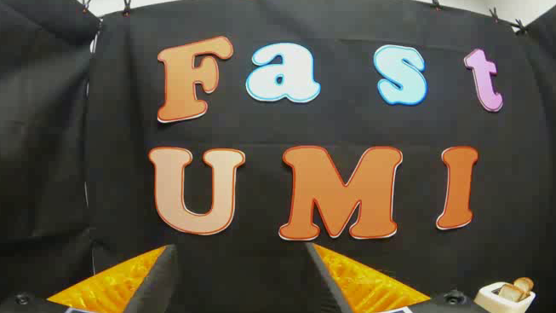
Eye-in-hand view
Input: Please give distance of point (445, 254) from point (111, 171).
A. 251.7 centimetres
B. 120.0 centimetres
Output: B
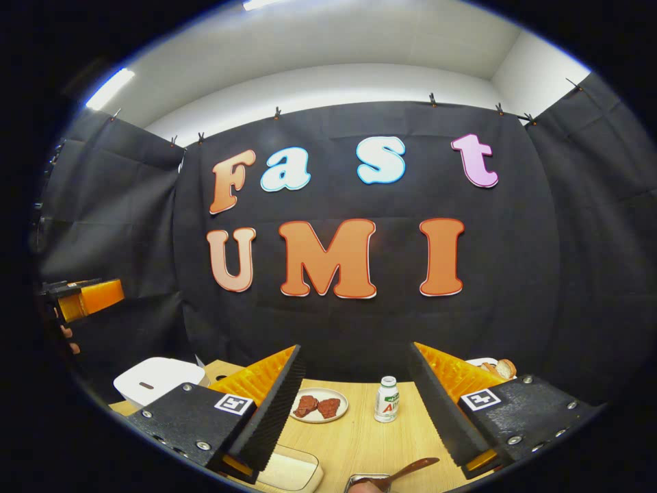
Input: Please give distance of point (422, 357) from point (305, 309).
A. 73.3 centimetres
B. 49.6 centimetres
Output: A
